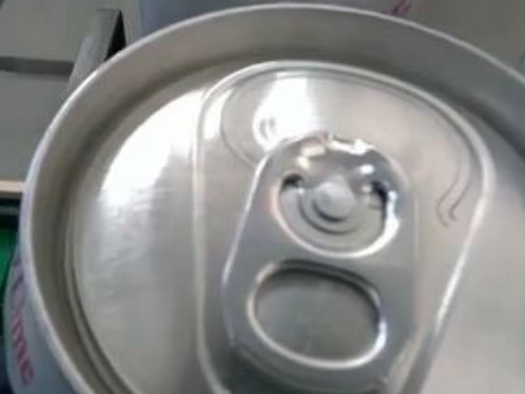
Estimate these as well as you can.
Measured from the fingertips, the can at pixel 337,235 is 4.3 cm away.
